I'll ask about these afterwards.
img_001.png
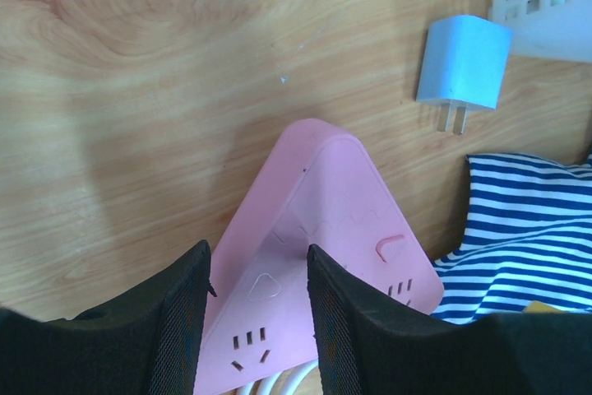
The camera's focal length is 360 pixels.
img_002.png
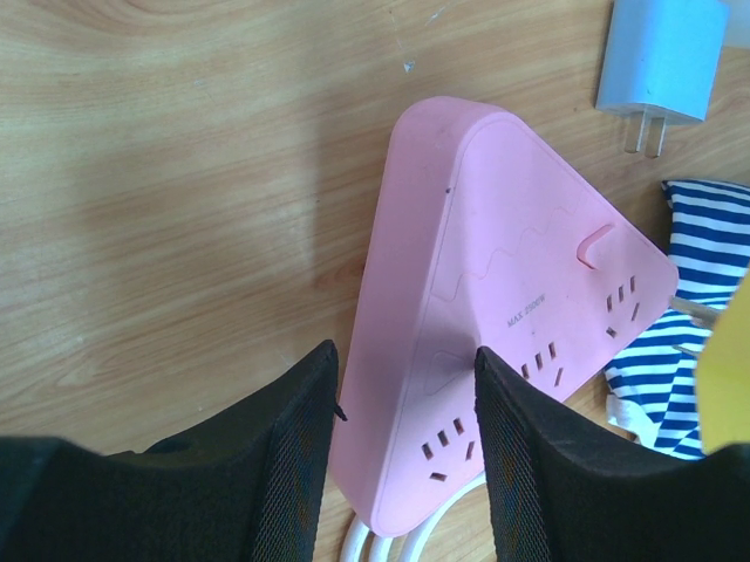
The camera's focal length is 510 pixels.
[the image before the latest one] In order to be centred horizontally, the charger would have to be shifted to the left.
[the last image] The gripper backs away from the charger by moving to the left.
